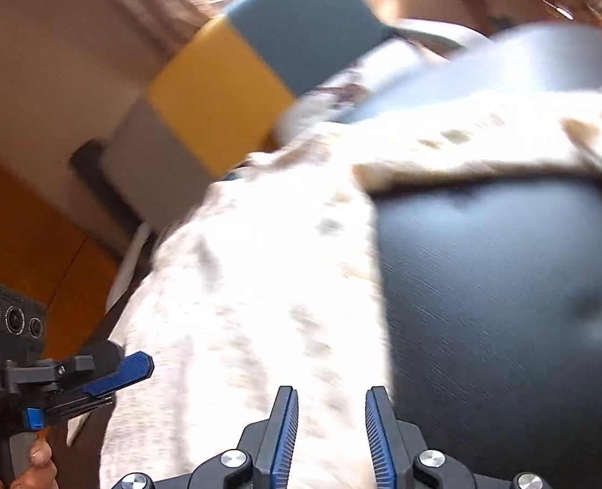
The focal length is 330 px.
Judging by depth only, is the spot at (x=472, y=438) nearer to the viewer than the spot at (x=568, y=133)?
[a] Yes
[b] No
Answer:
a
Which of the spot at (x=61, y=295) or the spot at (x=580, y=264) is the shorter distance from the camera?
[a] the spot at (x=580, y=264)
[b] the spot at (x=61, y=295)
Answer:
a
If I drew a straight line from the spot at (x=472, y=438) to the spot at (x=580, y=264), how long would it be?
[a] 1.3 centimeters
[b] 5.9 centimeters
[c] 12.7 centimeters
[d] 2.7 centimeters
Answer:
c
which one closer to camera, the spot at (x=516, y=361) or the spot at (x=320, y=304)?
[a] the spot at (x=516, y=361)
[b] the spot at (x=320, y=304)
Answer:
a
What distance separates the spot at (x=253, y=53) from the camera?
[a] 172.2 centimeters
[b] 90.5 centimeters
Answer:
b
